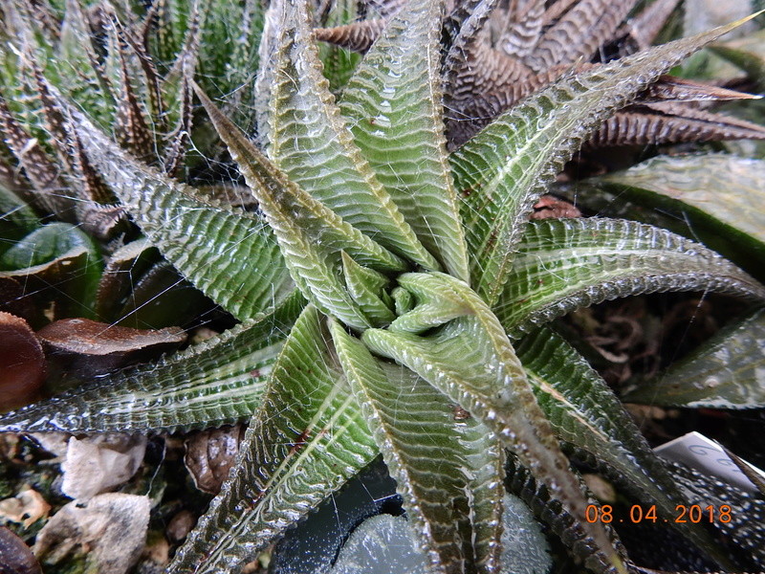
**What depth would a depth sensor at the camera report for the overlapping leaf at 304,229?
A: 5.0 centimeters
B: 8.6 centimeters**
B: 8.6 centimeters

